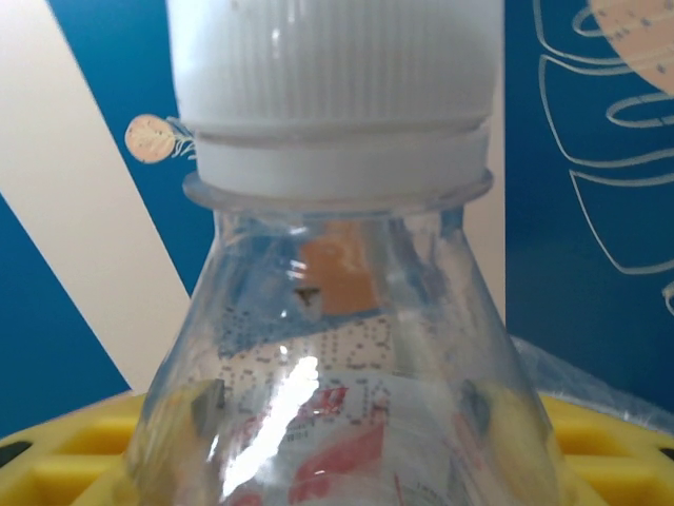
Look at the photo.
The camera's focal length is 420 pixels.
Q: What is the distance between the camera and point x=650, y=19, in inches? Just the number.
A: 6.8
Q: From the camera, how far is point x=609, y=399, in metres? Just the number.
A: 0.243
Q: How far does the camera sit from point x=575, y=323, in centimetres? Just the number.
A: 28.1
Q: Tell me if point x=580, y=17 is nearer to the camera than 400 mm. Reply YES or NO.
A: YES
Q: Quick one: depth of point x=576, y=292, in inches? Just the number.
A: 10.6
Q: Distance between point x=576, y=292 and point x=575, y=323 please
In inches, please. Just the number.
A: 1.0
